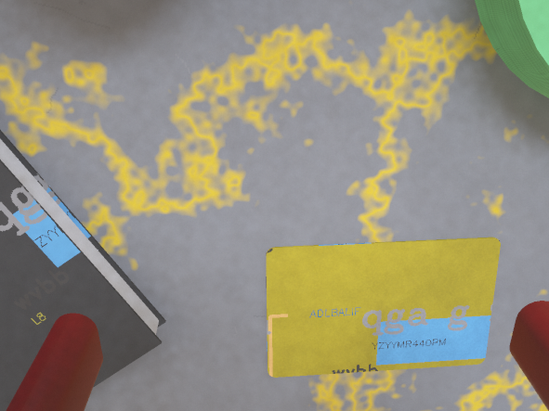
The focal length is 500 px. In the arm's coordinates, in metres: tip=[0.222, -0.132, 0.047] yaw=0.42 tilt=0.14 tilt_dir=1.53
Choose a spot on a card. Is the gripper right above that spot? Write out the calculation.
Card: pixel (379, 305)
Going straight down, the gripper lands at: (277, 230)
Error right in the picture ≈ 0.037 m
Error up in the picture ≈ -0.032 m
Picture right, in the arm's axes = (cos(yaw), sin(yaw)) = (cos(0.42), sin(0.42)) = (0.913, 0.408)
Picture up, in the arm's axes = (-sin(yaw), cos(yaw)) = (-0.408, 0.913)
Move = error right * picture right + error up * picture up = 0.037 * (0.913, 0.408) + (-0.032) * (-0.408, 0.913) = (0.047, -0.014) m
Goal = tip + move = (0.222, -0.132) + (0.047, -0.014) = (0.269, -0.146) m
Length of the move = sqrt(0.047^2 + (-0.014)^2) = 0.049 m
Lined up (within 0.02 m)? 0.049 >= 0.02, so no
